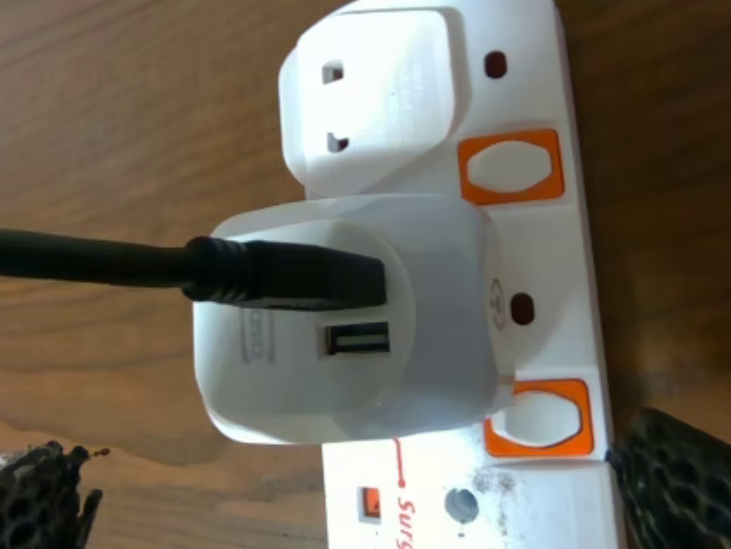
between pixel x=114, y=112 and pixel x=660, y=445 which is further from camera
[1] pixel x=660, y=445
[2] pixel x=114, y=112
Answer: 2
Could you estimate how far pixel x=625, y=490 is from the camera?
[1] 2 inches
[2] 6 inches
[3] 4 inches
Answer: 3
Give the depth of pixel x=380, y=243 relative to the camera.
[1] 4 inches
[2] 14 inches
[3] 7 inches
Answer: 1
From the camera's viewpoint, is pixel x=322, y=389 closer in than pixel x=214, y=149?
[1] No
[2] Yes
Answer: 2
